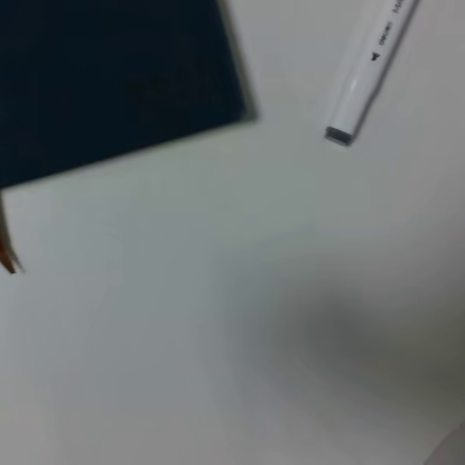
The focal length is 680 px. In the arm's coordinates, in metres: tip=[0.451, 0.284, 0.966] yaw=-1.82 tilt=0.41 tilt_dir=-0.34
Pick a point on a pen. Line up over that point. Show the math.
Pen: at (381, 34)
Going straight down, the gripper lands at: (167, 259)
Gap right in the image ≈ 0.113 m
Gap up in the image ≈ 0.115 m
Image right, in the arm's axes = (cos(yaw), sin(yaw)) = (cos(-1.82), sin(-1.82)) = (-0.247, -0.969)
Image up, in the arm's axes = (-sin(yaw), cos(yaw)) = (0.969, -0.247)
Move = gap right · image right + gap up · image up = 0.113 · (-0.247, -0.969) + 0.115 · (0.969, -0.247) = (0.084, -0.138) m
Target = tip + move = (0.451, 0.284) + (0.084, -0.138) = (0.535, 0.146) m
Distance to move = √(0.084² + (-0.138)²) = 0.162 m
Already lined up (within 0.02 m)? 0.162 ≥ 0.02, so no
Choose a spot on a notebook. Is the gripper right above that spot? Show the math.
Notebook: at (55, 46)
Going straight down, the gripper lands at: (167, 259)
Gap right in the image ≈ -0.054 m
Gap up in the image ≈ 0.106 m
Image right, in the arm's axes = (cos(yaw), sin(yaw)) = (cos(-1.82), sin(-1.82)) = (-0.247, -0.969)
Image up, in the arm's axes = (-sin(yaw), cos(yaw)) = (0.969, -0.247)
Move = gap right · image right + gap up · image up = -0.054 · (-0.247, -0.969) + 0.106 · (0.969, -0.247) = (0.116, 0.026) m
Target = tip + move = (0.451, 0.284) + (0.116, 0.026) = (0.567, 0.310) m
Distance to move = √(0.116² + 0.026²) = 0.119 m
Lined up (within 0.02 m)? 0.119 ≥ 0.02, so no
